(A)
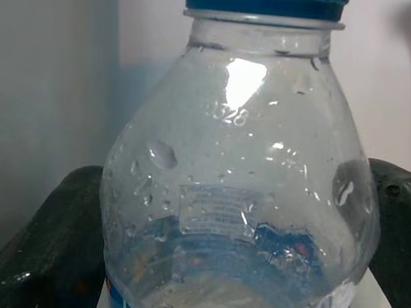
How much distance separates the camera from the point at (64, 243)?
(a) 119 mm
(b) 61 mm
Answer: (b) 61 mm
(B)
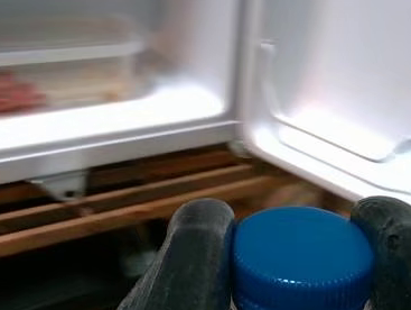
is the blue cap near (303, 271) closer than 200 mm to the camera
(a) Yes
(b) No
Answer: (a) Yes
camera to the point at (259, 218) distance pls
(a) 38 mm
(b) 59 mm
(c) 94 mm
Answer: (c) 94 mm
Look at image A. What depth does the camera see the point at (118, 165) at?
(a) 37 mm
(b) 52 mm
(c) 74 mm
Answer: (c) 74 mm
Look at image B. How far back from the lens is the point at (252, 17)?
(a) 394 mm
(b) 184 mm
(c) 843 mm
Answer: (a) 394 mm
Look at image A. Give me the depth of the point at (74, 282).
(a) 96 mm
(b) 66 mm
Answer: (b) 66 mm
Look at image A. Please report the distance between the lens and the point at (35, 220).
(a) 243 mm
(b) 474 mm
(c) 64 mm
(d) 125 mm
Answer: (c) 64 mm
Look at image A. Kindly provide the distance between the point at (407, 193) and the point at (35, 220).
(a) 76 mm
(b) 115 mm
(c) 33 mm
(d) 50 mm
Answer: (a) 76 mm
